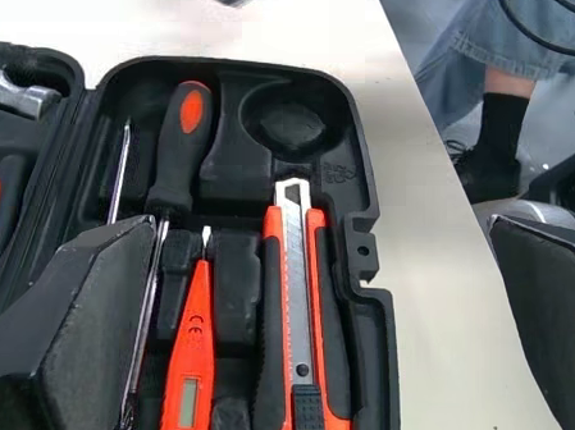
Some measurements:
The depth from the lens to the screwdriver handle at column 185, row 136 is 0.242 metres.
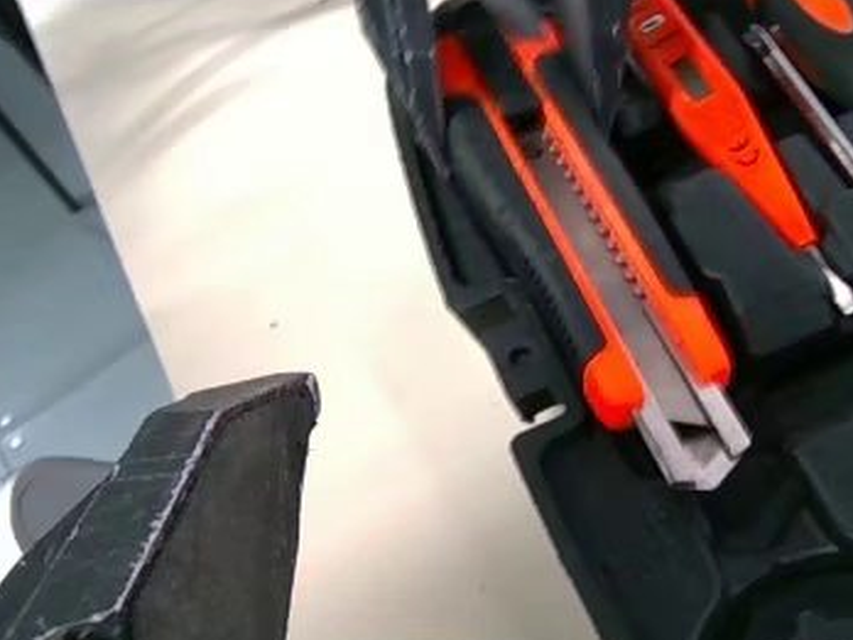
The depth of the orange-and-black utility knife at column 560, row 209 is 0.213 metres.
